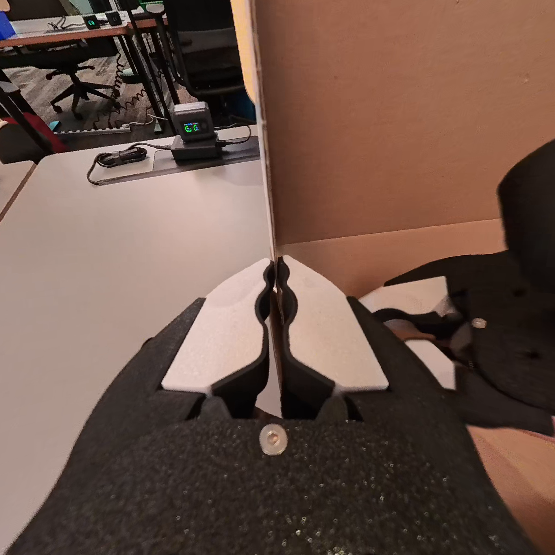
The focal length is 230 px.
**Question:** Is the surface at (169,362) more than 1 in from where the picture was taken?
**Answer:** Yes

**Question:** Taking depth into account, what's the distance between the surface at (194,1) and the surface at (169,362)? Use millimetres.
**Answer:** 1855 mm

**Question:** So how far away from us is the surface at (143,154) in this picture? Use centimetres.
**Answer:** 53.7 cm from the camera.

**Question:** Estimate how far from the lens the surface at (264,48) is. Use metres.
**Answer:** It's roughly 0.121 m from the lens.

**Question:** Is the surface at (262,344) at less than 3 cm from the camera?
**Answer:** No

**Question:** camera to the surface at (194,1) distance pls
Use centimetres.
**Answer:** Approximately 118.6 cm.

